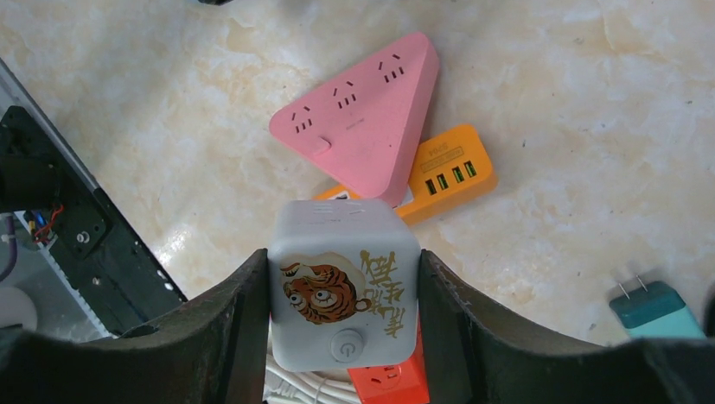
How far away from the viewer does point 293,23 sit?
Options: 7.3 inches | 13.5 inches
13.5 inches
Could you estimate how far point 564,259 is from the camera?
Options: 7.0 inches | 11.7 inches | 4.2 inches | 2.5 inches
11.7 inches
As seen in the photo, which lies farther from the camera: point 588,174 or point 88,186?
Options: point 88,186 | point 588,174
point 88,186
Given point 148,181 and point 667,214, return the one farther from the camera.
Options: point 148,181 | point 667,214
point 148,181
Tell me if point 516,63 is nearer to the camera than 6 inches.
Options: No | Yes
No
